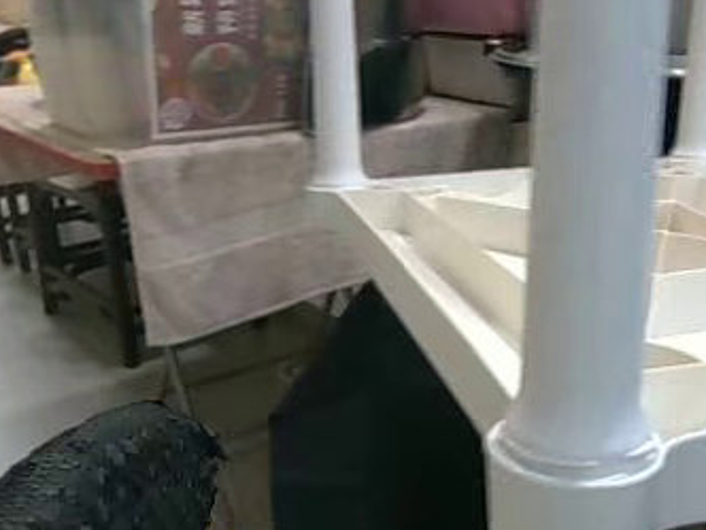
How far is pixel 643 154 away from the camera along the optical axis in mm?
254

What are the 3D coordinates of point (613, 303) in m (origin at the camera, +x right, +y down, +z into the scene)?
(0.080, 0.012, 0.263)

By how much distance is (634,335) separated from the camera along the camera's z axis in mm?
269

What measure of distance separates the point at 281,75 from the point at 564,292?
2.860ft

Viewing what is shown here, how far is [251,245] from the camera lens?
1.079 m

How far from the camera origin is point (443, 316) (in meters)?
0.454

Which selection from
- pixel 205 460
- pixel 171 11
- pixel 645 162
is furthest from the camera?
pixel 171 11

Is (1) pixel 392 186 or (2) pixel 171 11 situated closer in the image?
(1) pixel 392 186

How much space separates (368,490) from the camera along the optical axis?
62.0 centimetres

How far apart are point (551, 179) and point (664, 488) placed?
11.7 cm

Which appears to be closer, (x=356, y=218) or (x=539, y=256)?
(x=539, y=256)

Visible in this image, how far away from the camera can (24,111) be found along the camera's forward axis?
1.304m

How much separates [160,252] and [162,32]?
0.239 m

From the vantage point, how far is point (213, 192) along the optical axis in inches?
40.69

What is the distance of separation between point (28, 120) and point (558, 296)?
1117 millimetres

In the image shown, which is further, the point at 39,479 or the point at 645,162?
the point at 645,162

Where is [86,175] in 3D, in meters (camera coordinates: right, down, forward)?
(-0.290, -0.096, 0.991)

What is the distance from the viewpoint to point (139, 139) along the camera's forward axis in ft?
3.376

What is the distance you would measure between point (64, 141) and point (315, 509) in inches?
24.94

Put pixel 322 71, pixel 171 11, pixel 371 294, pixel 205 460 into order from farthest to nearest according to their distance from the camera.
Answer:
pixel 171 11 > pixel 322 71 > pixel 371 294 > pixel 205 460

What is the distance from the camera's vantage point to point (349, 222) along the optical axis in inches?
27.05

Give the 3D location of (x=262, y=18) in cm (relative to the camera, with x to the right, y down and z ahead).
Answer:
(-10.2, -28.5, 105.5)
